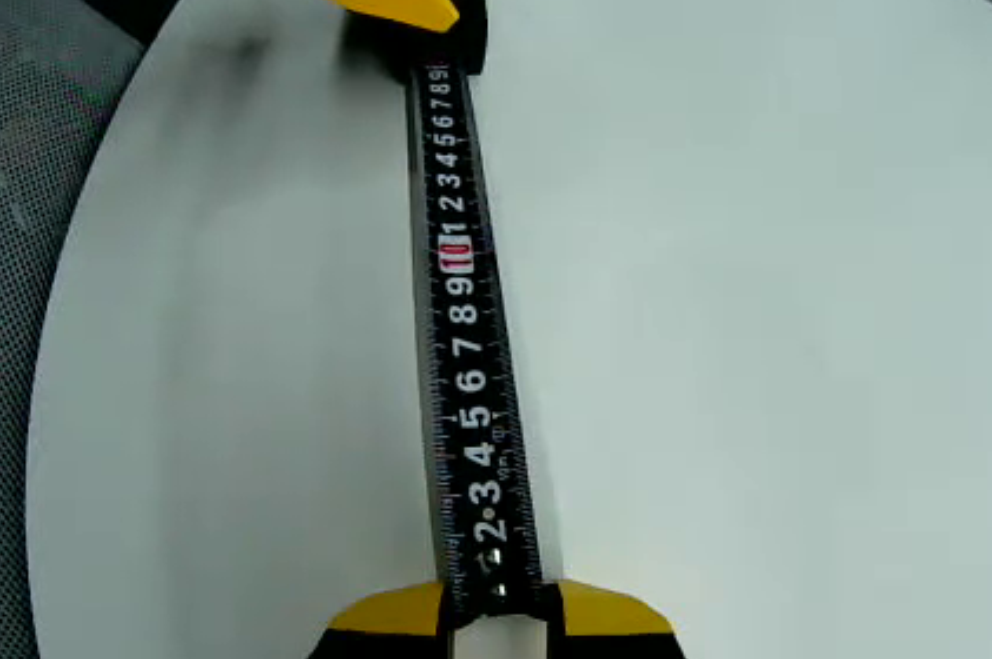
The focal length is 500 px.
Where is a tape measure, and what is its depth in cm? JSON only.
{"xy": [474, 429], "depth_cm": 11.9}
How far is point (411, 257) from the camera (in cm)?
15.3
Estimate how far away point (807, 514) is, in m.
0.126
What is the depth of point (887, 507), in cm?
12.4
